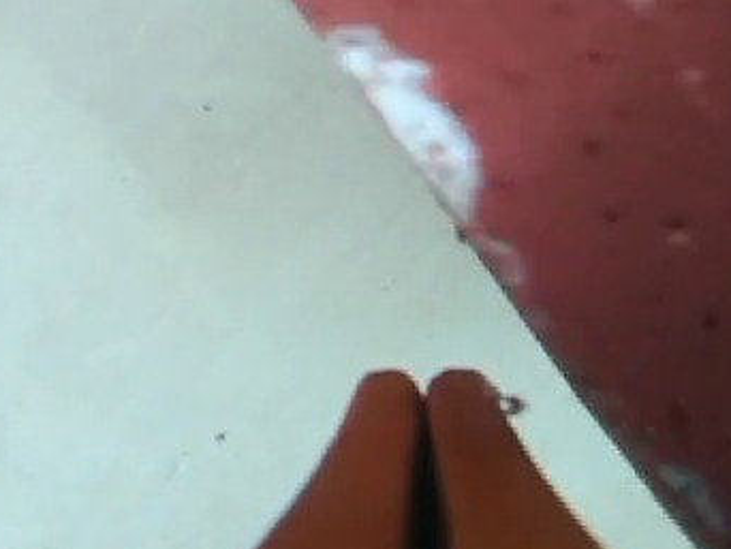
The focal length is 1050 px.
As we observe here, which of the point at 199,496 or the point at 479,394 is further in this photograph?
the point at 199,496

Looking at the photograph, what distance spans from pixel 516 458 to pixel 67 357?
105 millimetres

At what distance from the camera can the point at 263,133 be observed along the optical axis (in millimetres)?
178

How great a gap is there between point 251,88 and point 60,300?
0.047 m

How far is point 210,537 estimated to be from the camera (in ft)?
0.623

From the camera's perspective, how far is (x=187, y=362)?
184 millimetres

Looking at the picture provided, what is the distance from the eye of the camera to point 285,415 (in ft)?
0.616

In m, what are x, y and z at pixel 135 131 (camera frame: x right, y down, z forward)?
(-0.038, -0.024, 0.175)

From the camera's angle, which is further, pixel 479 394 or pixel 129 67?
pixel 129 67

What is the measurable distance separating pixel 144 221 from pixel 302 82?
0.035m

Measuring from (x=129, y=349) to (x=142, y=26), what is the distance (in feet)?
0.178

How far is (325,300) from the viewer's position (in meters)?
0.185

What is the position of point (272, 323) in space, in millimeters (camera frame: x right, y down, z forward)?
(-16, 8, 184)

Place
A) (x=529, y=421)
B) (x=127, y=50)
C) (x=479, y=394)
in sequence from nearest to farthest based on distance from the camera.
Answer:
(x=479, y=394), (x=127, y=50), (x=529, y=421)

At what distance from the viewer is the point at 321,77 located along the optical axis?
178 millimetres

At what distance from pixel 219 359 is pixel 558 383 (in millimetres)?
61

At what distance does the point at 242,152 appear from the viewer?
0.585ft

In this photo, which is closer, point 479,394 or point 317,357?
point 479,394

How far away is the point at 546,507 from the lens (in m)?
0.088

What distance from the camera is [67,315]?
0.589 ft

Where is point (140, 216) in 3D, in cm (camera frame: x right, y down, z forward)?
(-3.8, -1.0, 17.8)

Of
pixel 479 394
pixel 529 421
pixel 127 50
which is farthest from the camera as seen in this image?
pixel 529 421
